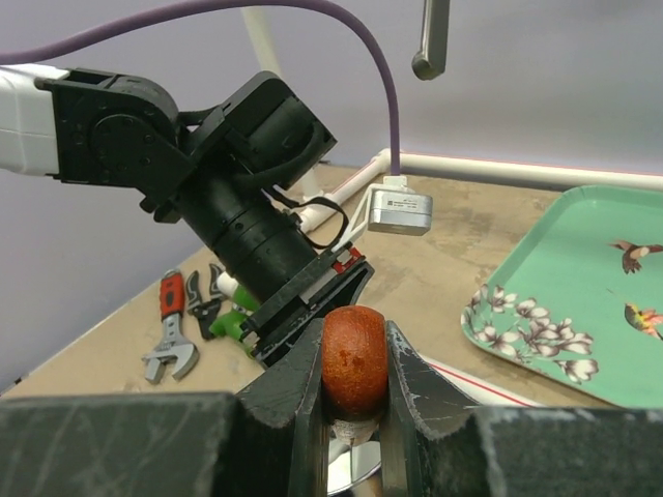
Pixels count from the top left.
Which is the closer of the two, the point at (84, 64) or the point at (130, 123)?
Answer: point at (130, 123)
What is the distance between the camera and the point at (294, 326)? Answer in inches. Just the number.
Answer: 11.7
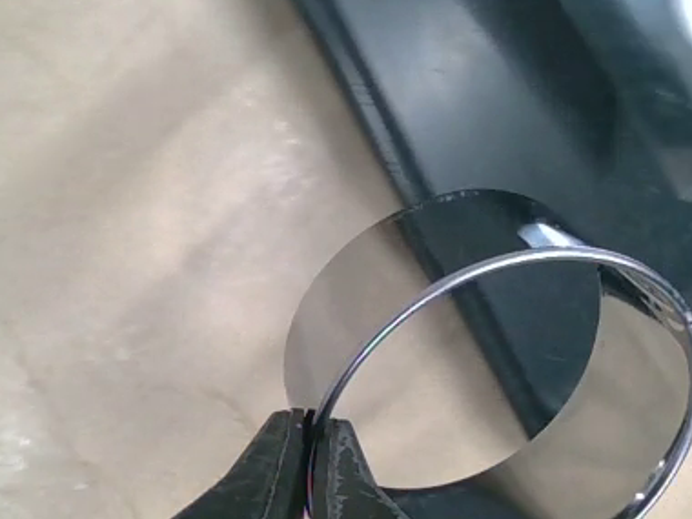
Which is the closer of the two, the point at (651, 335) or the point at (177, 321)?
Answer: point at (651, 335)
What is the distance between the camera and the point at (685, 11)? Answer in inches. Just the number.
Answer: 7.4
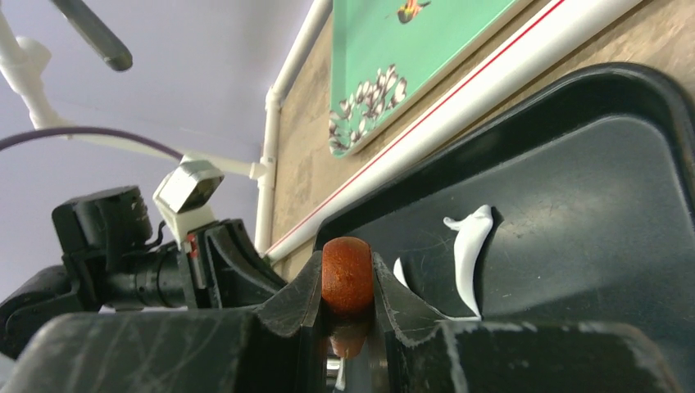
Which is the closer of the two, the point at (575, 28) or the point at (312, 63)?
Answer: point at (575, 28)
What is the distance between the camera and the point at (188, 205)? Answer in inches. Just the number.
Answer: 12.2
